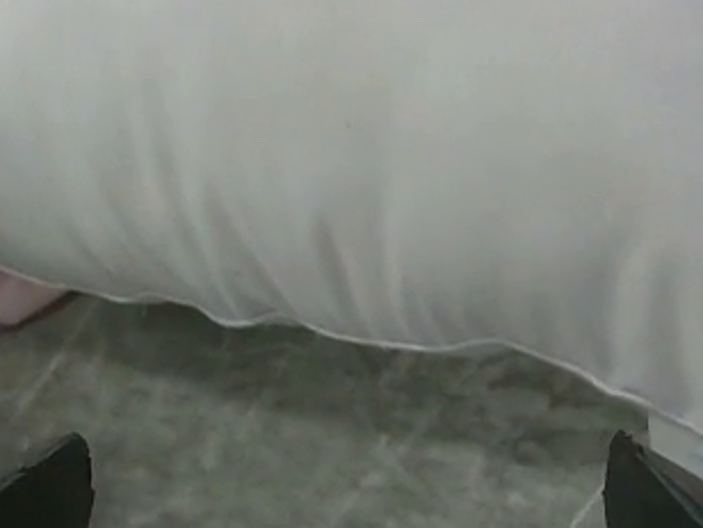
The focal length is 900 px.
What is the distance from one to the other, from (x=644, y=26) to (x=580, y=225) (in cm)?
4.6

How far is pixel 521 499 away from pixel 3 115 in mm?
234

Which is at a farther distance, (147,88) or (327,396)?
(327,396)

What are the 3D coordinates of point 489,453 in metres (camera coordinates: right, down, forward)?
(0.056, 0.077, 0.360)

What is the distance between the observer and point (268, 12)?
0.246 metres

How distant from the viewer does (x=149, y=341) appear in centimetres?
47.6

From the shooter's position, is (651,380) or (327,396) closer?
(651,380)

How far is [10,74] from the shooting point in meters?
0.296

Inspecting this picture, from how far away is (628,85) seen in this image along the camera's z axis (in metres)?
0.202

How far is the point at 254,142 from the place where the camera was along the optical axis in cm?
25.9

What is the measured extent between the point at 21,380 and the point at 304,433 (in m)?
0.200

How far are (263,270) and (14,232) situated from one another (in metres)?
0.111

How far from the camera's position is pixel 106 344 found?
1.611 feet

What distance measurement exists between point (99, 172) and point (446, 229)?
12.1cm

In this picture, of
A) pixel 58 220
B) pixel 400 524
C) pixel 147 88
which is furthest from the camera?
pixel 400 524

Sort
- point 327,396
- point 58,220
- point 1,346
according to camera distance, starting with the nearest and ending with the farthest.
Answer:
point 58,220 → point 327,396 → point 1,346

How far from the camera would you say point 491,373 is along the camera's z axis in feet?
1.220

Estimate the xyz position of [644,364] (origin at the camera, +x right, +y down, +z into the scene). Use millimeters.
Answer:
(74, 25, 222)

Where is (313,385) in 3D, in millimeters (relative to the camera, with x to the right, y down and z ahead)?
(-17, 56, 414)

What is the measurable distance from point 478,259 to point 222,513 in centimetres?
23.3

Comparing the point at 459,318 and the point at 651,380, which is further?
the point at 459,318

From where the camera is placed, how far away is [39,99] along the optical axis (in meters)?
0.294

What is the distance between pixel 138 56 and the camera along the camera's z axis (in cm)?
27.0
